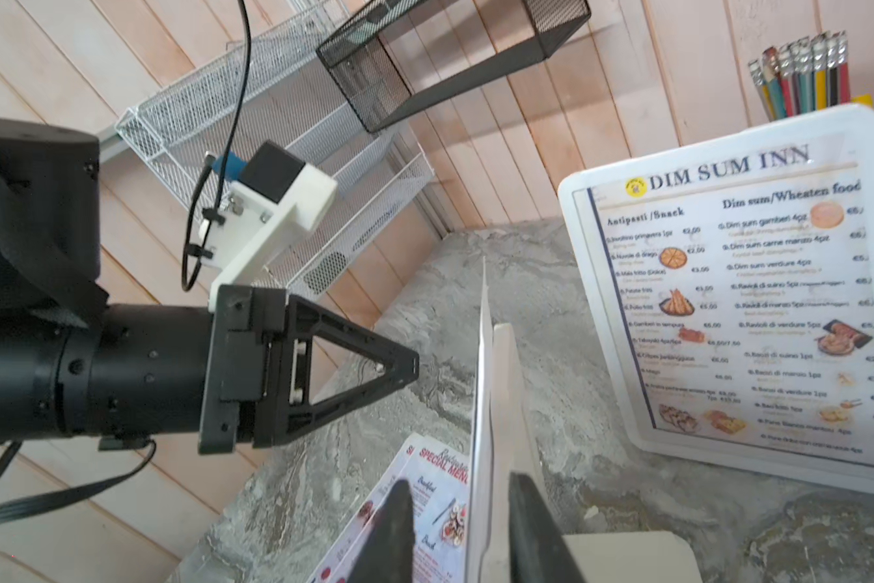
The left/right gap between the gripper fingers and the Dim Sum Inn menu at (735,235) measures 6.1 in to the right.
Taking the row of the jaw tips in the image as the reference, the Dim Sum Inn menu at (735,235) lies above it.
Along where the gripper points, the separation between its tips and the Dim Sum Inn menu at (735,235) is 6.7 in.
